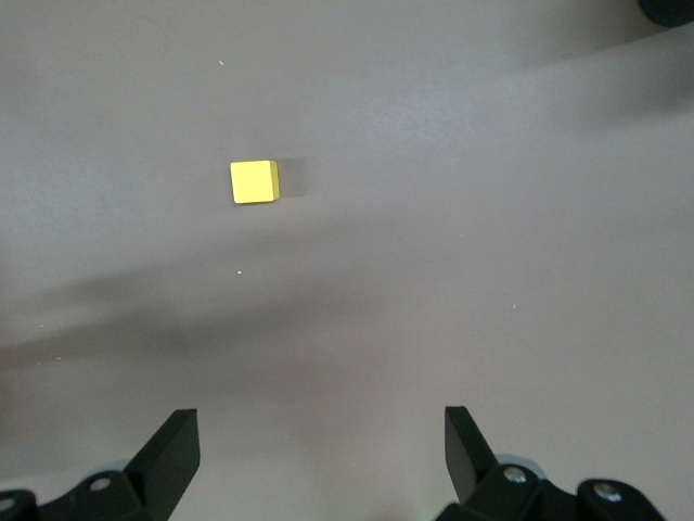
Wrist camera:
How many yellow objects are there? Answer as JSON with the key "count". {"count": 1}
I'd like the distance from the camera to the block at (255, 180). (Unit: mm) 511 millimeters.
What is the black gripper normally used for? It is used for grasping and holding objects.
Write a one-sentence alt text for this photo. A small yellow block rests on a plain grey surface, with two black gripper fingers reaching in from the bottom edge.
